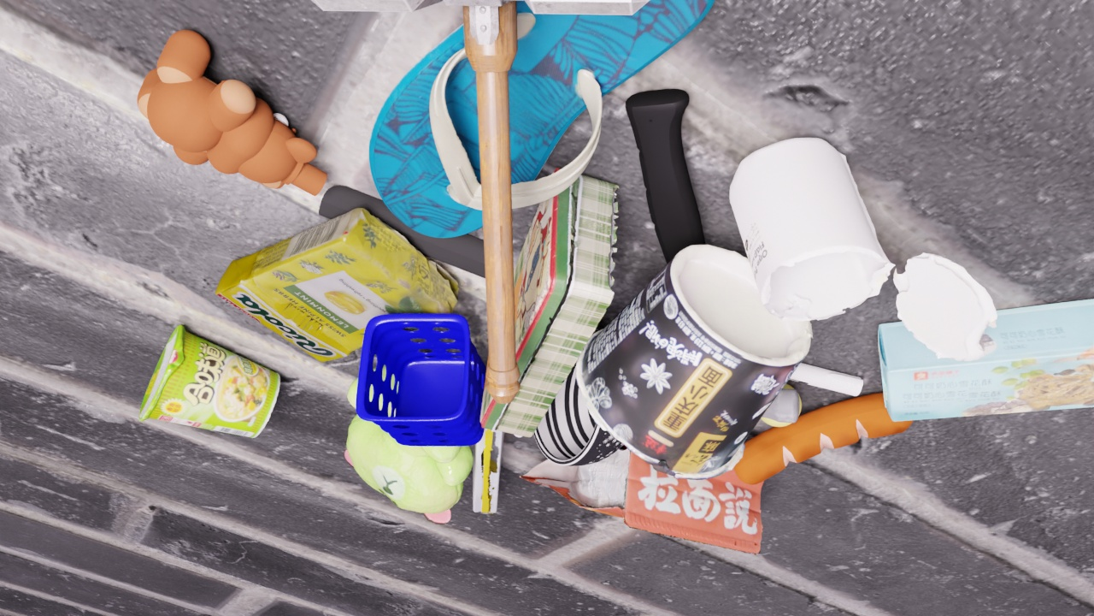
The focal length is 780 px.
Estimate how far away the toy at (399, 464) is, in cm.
78.9
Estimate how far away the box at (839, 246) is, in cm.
48.3
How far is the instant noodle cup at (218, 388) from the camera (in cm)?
78.2
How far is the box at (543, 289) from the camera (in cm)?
59.3
